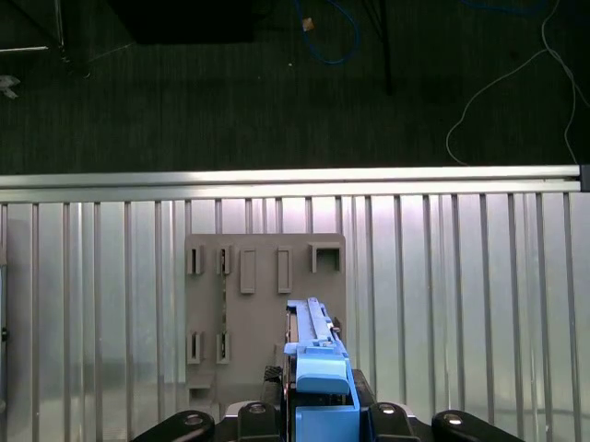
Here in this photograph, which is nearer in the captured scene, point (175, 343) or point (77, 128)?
point (175, 343)

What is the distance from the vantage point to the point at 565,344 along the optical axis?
0.498 m

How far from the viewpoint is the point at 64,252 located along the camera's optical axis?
469 millimetres

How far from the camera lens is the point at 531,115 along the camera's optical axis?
1339mm

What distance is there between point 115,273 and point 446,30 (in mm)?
1408

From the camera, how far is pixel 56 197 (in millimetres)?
468

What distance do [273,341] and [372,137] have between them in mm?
999

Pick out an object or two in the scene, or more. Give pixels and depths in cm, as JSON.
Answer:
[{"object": "grey holder plate", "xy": [265, 317], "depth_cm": 46.7}]

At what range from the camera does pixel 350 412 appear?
11.2 centimetres

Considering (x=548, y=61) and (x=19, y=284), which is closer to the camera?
(x=19, y=284)

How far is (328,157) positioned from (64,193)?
939 millimetres

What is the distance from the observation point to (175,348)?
0.472m

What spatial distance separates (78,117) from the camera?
126.0cm

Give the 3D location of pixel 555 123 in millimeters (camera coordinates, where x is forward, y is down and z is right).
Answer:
(1345, -380, 970)

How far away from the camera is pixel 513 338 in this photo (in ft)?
1.623

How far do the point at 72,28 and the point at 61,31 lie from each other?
6.4cm

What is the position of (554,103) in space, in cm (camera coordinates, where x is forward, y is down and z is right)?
(134.7, -45.7, 96.9)
